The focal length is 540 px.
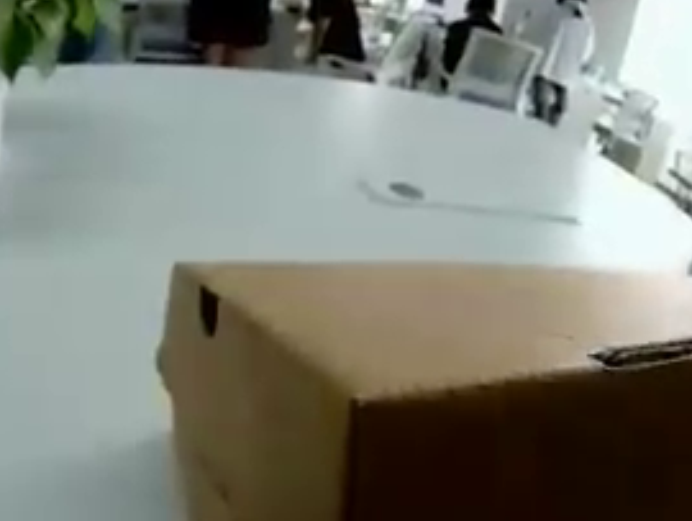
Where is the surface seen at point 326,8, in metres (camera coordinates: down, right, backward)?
(-1.403, -0.070, -2.796)

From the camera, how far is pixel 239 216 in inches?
17.60

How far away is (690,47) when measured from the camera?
13.929 ft

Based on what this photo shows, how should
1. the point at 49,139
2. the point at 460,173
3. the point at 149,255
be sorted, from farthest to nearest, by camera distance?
1. the point at 460,173
2. the point at 49,139
3. the point at 149,255

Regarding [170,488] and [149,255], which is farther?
[149,255]

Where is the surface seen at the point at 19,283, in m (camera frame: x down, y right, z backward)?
(0.009, -0.211, -0.307)

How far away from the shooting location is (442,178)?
2.138ft

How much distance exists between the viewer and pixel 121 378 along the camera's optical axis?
26.1 centimetres

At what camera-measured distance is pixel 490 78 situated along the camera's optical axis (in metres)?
2.991

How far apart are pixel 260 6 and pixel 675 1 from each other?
14.445ft

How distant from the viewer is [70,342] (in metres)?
0.274

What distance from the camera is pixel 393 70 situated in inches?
125.26

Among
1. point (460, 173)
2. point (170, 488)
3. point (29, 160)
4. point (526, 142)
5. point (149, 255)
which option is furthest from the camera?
point (526, 142)

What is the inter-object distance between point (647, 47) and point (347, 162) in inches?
216.55

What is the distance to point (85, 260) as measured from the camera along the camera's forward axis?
0.346m

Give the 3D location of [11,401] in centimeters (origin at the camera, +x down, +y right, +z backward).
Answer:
(6.6, -16.6, -22.6)

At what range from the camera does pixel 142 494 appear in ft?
0.671

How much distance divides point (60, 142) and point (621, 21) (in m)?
5.949

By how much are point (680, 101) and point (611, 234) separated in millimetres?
4934

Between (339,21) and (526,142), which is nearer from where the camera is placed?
(526,142)

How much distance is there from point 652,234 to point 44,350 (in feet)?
2.533

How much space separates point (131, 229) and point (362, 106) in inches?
23.34

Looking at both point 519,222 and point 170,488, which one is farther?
point 519,222
